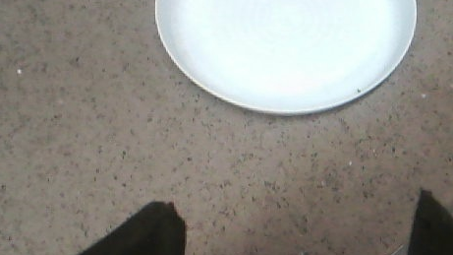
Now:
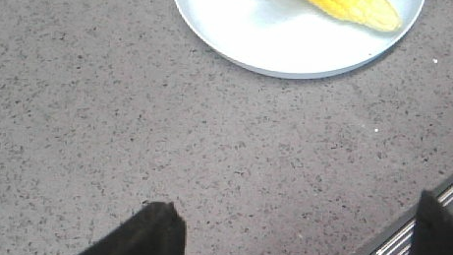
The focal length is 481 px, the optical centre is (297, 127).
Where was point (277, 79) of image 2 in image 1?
[263, 114]
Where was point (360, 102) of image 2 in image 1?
[347, 139]
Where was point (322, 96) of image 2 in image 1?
[309, 132]
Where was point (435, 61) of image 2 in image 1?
[423, 96]
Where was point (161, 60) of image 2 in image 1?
[146, 93]
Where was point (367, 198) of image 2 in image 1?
[352, 239]
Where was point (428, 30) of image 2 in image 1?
[417, 62]
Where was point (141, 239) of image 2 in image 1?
on the gripper
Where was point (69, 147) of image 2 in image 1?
[51, 186]
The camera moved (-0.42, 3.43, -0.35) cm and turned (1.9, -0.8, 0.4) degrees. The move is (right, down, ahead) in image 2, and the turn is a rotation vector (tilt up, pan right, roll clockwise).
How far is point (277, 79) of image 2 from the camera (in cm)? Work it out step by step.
Match in image 1: (263, 114)
Lens distortion: small
Corrected for the turn = (263, 114) rotated by (-1.9, 0.8, -0.4) degrees = (270, 130)
Shift in y = 130 - 79 = 51 px
Pixels from centre = 130 - 127 = 3 px
Depth = (focal length × move down - pixels from centre × move ahead) / shift = (481 × 3.43 - 3 × (-0.35)) / 51 = (1649.83 - (-1.05)) / 51 = 1650.88 / 51 = 32.4 cm
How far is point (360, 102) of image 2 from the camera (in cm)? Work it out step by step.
Match in image 1: (347, 139)
Lens distortion: small
Corrected for the turn = (347, 139) rotated by (-1.9, 0.8, -0.4) degrees = (354, 155)
Shift in y = 155 - 102 = 53 px
Pixels from centre = 155 - 127 = 28 px
Depth = (focal length × move down - pixels from centre × move ahead) / shift = (481 × 3.43 - 28 × (-0.35)) / 53 = (1649.83 - (-9.8)) / 53 = 1659.63 / 53 = 31.3 cm
